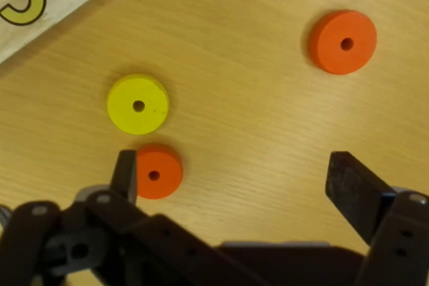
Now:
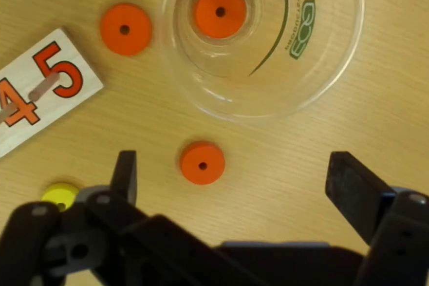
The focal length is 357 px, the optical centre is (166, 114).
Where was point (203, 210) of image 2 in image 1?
[330, 119]
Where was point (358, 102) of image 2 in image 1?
out of view
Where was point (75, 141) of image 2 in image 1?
[162, 7]
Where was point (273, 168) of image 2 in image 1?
out of view
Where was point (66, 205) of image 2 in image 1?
[146, 105]
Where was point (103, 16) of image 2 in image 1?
out of view
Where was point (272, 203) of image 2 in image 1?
[425, 108]
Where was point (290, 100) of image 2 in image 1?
out of view
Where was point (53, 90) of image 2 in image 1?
out of view
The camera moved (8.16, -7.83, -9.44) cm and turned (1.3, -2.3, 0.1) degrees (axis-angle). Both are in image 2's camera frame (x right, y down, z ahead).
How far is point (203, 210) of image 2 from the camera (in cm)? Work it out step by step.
Same point in image 1: (330, 119)
Lens distortion: small
Corrected for the turn = (330, 119) rotated by (-1.3, 2.3, -0.1) degrees = (348, 127)
Shift in x = 348 − 203 = 145 px
Pixels from centre = 348 − 166 = 182 px
Depth = (focal length × move right − pixels from centre × move ahead) ÷ shift = (357 × 8.16 − 182 × (-9.44)) ÷ 145 = (2913.12 − (-1718.08)) ÷ 145 = 4631.2 ÷ 145 = 31.9 cm
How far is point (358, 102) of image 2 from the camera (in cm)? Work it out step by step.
Same point in image 1: out of view, so can't triangulate
Depth ≈ 29.0 cm
